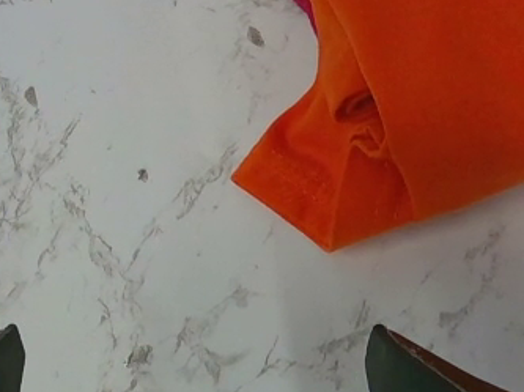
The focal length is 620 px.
Input: The orange t-shirt located at (486, 37) — how far ahead of the fingertips along the approach axis? I need it in meters.
Output: Looks like 0.078 meters.
Input: teleop check: sideways distance from claw to the orange t-shirt located at (486, 37)? I need it in meters.
Output: 0.083 meters to the right, more or less.
